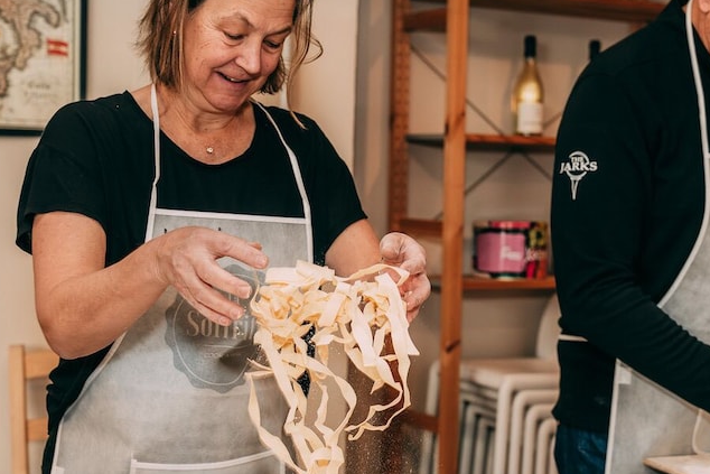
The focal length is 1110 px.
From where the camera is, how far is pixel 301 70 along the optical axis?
9.82ft

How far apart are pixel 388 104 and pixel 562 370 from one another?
1578 millimetres

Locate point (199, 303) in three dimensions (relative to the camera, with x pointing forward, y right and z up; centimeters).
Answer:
(136, -19, -8)

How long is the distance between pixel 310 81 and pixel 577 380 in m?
1.29

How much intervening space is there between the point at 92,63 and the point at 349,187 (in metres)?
1.27

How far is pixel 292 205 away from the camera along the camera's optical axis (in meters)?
1.88

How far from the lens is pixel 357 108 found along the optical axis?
3454 mm

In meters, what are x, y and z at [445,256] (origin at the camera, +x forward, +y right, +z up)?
(3.20, 0.26, -0.06)

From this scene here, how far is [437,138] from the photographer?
3.32 metres

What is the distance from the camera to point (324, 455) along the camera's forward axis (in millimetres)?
1388

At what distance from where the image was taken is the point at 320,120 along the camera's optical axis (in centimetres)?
305

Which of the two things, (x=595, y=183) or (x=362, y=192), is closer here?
(x=595, y=183)

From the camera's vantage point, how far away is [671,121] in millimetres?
1983

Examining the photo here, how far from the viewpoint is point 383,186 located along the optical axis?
3.51m

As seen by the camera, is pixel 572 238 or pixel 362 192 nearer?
pixel 572 238

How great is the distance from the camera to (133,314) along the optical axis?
1.55m

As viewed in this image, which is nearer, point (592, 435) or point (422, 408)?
point (592, 435)

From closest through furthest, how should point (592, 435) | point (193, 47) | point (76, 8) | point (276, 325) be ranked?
1. point (276, 325)
2. point (193, 47)
3. point (592, 435)
4. point (76, 8)

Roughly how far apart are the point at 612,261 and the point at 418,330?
169 cm

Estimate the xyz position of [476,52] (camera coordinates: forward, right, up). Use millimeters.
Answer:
(3584, 392, 596)

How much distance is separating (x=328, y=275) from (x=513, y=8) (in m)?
2.34

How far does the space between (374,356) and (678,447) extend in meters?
0.88

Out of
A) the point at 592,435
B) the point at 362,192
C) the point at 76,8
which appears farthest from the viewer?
the point at 362,192
